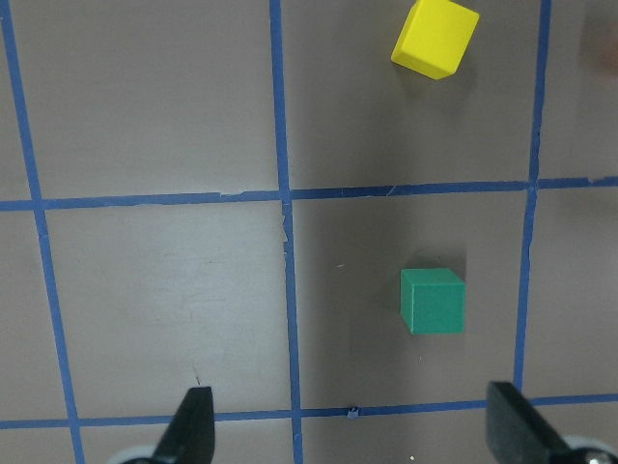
| depth order pixel (x=363, y=55) vs pixel (x=358, y=376) - farther | Pixel (x=358, y=376). |
| pixel (x=596, y=90) distance from pixel (x=448, y=80) | 14.1 cm. |
| depth reading for pixel (x=596, y=90) | 41.8 cm. |
| pixel (x=448, y=80) depth value | 41.4 cm. |
